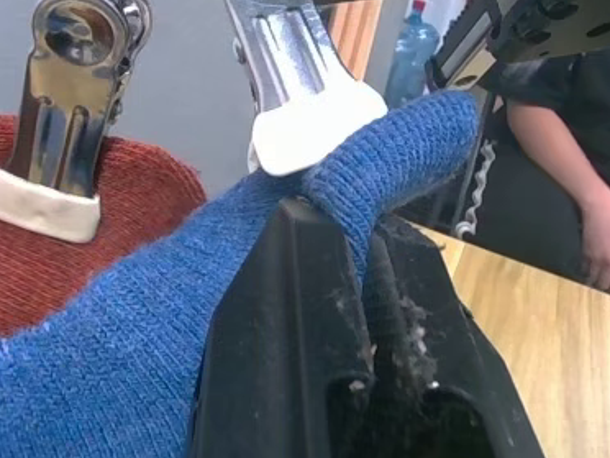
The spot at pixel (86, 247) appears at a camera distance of 14.0 cm.
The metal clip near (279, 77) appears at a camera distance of 10.6 cm.
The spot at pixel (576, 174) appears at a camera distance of 92.0 cm.
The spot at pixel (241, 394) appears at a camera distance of 6.2 cm.
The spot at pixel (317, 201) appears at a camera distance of 8.6 cm.
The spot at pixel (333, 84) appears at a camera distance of 10.7 cm.
